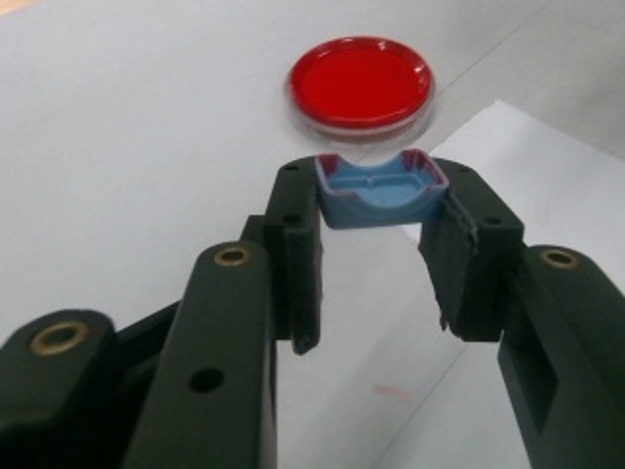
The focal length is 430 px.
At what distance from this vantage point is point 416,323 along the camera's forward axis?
15.9 centimetres

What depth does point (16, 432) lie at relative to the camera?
4.6cm

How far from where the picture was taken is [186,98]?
25.0 cm

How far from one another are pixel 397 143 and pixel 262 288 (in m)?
0.164

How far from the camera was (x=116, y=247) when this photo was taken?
194 mm

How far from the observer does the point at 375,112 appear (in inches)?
8.29

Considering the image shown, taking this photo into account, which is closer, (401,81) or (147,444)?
(147,444)

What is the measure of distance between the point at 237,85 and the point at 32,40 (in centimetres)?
16.1

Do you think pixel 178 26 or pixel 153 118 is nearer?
pixel 153 118

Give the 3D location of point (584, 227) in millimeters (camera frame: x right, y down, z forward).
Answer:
(118, -3, 174)

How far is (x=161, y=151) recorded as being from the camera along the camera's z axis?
227mm

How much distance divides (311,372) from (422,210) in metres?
0.094

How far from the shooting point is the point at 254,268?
0.072 meters

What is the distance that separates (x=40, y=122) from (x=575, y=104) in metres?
0.297

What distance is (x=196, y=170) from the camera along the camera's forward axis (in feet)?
0.710

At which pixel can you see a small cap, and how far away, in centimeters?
(379, 192), 7.9 centimeters

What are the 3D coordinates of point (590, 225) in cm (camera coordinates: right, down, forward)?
(12.1, -0.4, 17.5)

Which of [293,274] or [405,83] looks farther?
[405,83]
